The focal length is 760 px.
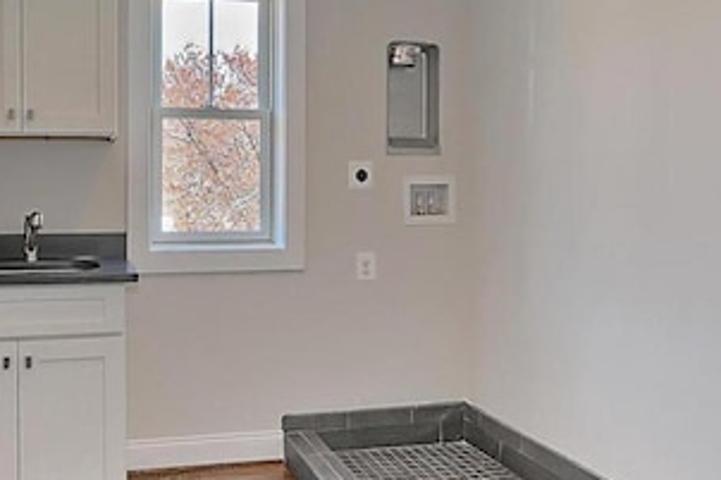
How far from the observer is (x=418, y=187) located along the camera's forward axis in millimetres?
3690

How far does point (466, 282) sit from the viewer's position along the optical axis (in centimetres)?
377

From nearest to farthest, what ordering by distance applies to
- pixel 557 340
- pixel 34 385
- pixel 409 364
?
pixel 34 385
pixel 557 340
pixel 409 364

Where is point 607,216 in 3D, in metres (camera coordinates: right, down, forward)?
(0.85, -0.09, 2.83)

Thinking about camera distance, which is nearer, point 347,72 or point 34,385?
point 34,385

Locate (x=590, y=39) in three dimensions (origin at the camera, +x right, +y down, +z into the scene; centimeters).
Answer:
(82, -73, 291)

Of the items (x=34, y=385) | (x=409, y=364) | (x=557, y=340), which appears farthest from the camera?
(x=409, y=364)

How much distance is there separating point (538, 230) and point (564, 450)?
87 cm

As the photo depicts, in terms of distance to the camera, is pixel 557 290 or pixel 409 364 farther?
pixel 409 364

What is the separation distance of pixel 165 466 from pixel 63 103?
1.61 meters

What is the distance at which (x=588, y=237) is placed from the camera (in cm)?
293

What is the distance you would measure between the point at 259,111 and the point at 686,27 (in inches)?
69.2

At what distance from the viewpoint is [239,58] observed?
3440mm

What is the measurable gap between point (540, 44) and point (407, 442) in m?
1.87

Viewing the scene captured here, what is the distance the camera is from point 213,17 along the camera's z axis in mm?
3385

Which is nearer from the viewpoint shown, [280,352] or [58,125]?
[58,125]

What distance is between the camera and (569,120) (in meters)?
3.03

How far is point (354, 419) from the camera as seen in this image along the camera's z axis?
3.56 m

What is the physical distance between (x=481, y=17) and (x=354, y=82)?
67 centimetres

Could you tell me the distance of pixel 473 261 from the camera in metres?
3.74

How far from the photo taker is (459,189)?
376 centimetres

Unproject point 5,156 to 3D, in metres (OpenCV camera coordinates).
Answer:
(-1.48, -0.35, 2.99)

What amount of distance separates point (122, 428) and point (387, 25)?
2175mm
